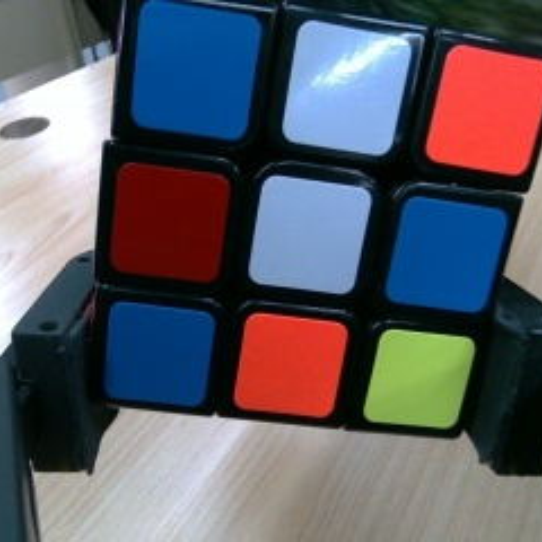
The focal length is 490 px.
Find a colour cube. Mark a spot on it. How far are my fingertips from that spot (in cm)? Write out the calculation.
Where the fingertips would meet: at (260, 303), depth ≈ 11.4 cm
Colour cube: at (319, 152), depth ≈ 7.3 cm
Ahead = object depth − fingertip depth = 7.3 − 11.4 = -4.1 cm
Right of the fingertips ≈ 0.6 cm
Down from the fingertips ≈ -2.5 cm
Total distance = √(ahead² + right² + down²) = √((-4.1)² + 0.6² + (-2.5)²) = 4.8 cm
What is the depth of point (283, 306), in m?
0.079
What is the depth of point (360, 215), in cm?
7.5
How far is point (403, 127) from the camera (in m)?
0.072
